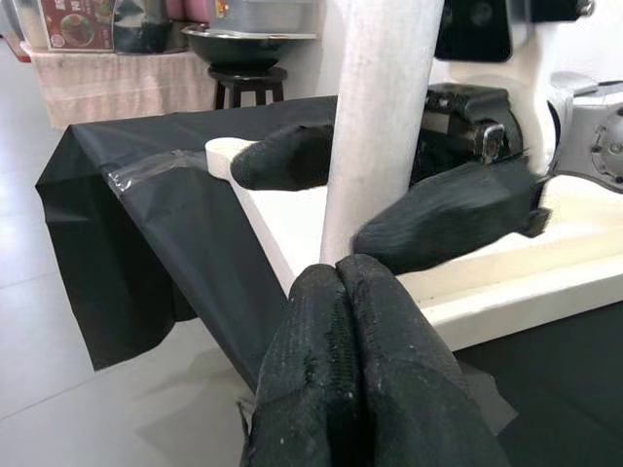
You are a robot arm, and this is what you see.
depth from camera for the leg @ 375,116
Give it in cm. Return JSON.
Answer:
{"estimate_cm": 13.0}
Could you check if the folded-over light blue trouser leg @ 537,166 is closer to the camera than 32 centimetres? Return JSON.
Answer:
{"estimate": null}
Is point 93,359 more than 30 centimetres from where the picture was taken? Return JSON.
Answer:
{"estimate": true}
